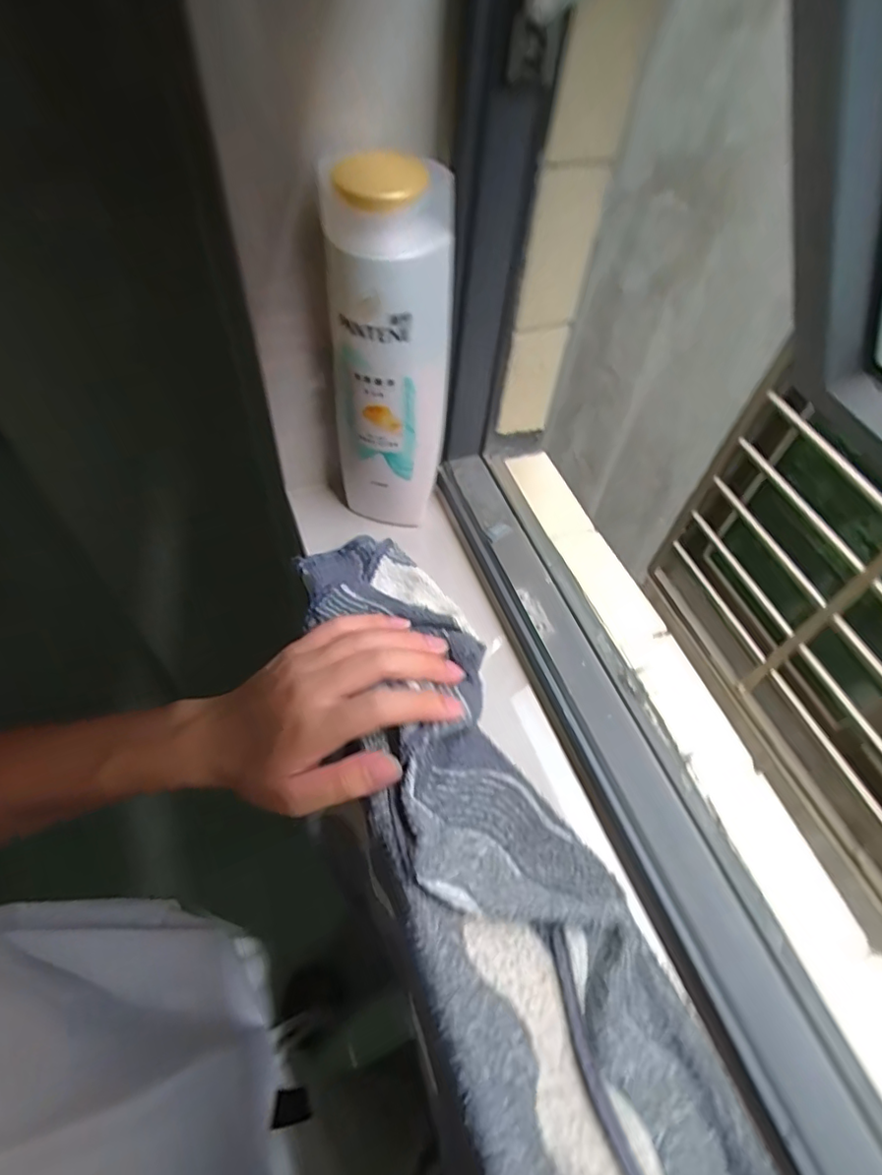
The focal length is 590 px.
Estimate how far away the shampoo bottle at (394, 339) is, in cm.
34.1
